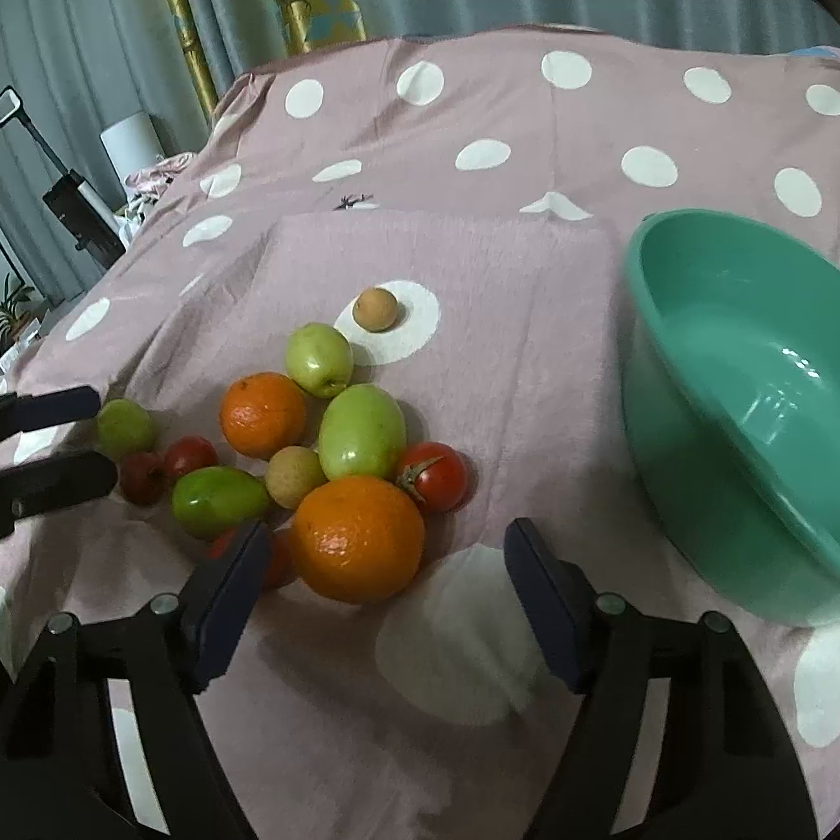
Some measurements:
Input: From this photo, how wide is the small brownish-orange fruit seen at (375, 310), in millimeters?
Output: Something like 28 millimeters.
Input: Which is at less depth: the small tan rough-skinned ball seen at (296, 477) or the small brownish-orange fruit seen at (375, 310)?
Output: The small tan rough-skinned ball is the nearer one.
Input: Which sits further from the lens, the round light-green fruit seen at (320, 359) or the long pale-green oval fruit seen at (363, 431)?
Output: My answer is the round light-green fruit.
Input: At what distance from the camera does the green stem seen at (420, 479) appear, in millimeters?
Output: The camera is 141 millimeters from the green stem seen at (420, 479).
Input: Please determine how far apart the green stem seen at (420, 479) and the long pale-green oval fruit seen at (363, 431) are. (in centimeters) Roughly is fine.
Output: ~3 centimeters
